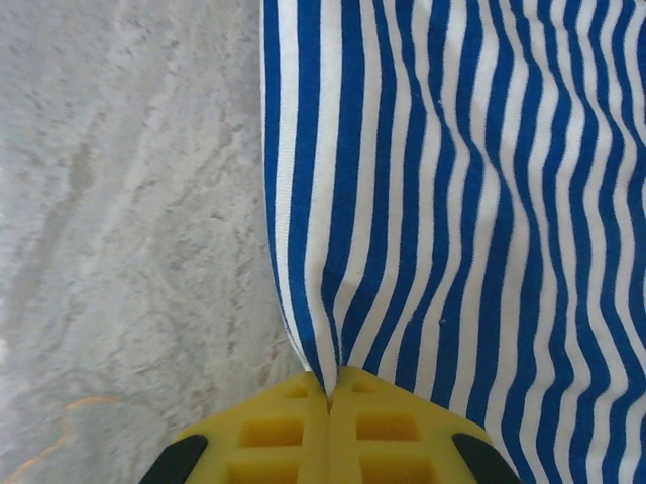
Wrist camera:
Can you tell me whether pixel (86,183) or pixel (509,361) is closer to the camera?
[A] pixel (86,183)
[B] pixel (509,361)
[A] pixel (86,183)
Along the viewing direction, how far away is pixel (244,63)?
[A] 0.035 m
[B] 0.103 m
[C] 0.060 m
[B] 0.103 m
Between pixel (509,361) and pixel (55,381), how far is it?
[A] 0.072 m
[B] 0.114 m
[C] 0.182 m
[B] 0.114 m
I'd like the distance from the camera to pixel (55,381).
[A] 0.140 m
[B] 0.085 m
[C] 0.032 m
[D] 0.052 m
[B] 0.085 m
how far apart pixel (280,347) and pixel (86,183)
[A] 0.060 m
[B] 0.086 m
[A] 0.060 m
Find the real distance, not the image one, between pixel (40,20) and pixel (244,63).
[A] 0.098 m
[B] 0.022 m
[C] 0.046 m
[C] 0.046 m
